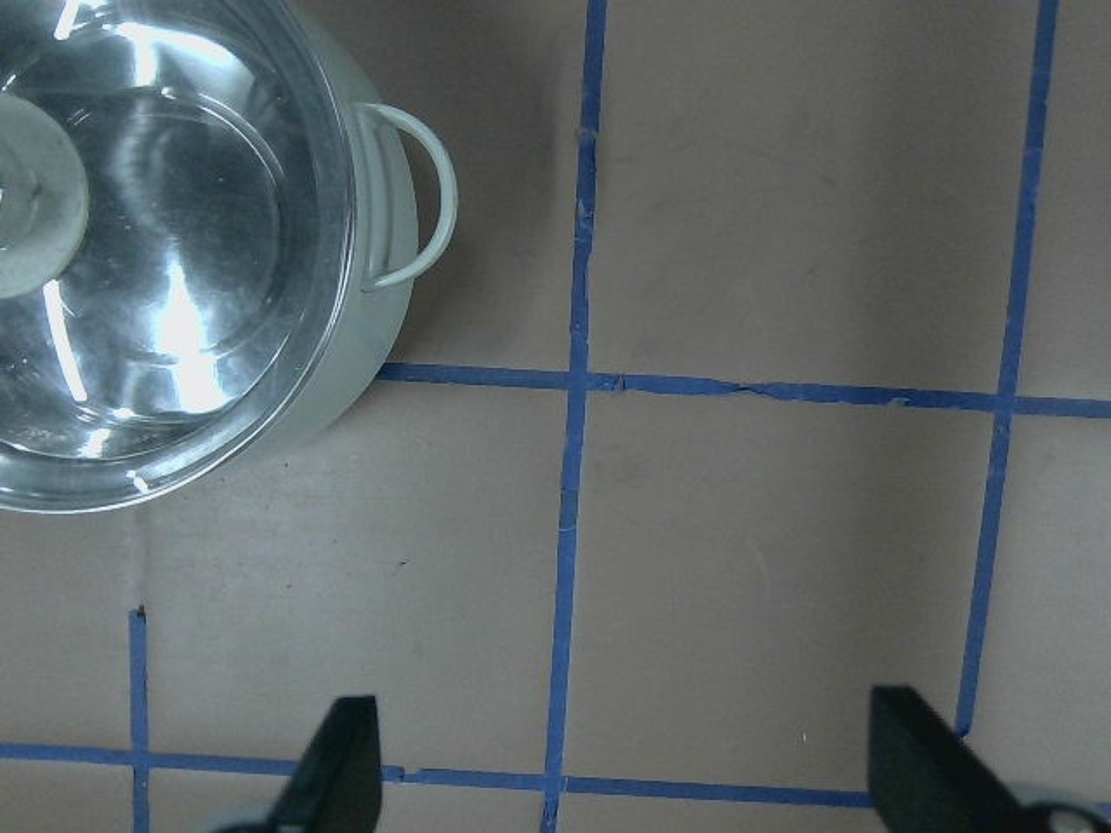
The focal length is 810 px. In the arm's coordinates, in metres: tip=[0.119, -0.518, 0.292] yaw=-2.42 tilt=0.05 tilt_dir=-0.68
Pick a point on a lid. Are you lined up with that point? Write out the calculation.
Lid: at (179, 198)
Spot straight below the gripper: (587, 489)
Error right in the image ≈ -0.199 m
Error up in the image ≈ 0.155 m
Image right, in the arm's axes = (cos(yaw), sin(yaw)) = (cos(-2.42), sin(-2.42)) = (-0.751, -0.661)
Image up, in the arm's axes = (-sin(yaw), cos(yaw)) = (0.661, -0.751)
Move = error right * image right + error up * image up = -0.199 * (-0.751, -0.661) + 0.155 * (0.661, -0.751) = (0.252, 0.015) m
Goal = tip + move = (0.119, -0.518) + (0.252, 0.015) = (0.371, -0.503) m
Distance to move = sqrt(0.252^2 + 0.015^2) = 0.252 m
Lined up (within 0.02 m)? 0.252 >= 0.02, so no
